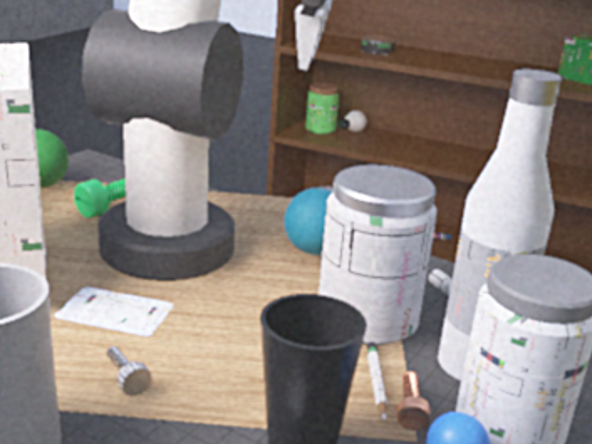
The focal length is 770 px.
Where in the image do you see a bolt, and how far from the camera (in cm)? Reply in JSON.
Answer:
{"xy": [129, 374], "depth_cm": 53.2}

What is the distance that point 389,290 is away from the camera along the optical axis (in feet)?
1.97

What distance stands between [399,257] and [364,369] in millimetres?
92

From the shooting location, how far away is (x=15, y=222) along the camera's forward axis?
0.59 m

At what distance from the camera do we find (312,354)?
44.2 centimetres

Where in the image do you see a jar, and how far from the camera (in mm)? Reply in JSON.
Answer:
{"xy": [530, 352], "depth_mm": 474}

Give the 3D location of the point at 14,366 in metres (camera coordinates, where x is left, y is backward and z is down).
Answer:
(0.160, -0.427, 0.082)

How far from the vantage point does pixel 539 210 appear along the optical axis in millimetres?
534

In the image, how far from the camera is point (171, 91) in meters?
0.63

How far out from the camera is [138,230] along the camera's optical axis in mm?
713

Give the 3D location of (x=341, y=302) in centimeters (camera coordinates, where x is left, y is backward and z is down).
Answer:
(-2.9, -49.2, 5.2)

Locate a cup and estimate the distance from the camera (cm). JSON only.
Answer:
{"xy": [309, 374], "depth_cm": 44.9}

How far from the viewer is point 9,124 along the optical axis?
563mm

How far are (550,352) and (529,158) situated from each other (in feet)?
0.44

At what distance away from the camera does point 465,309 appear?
57.2cm
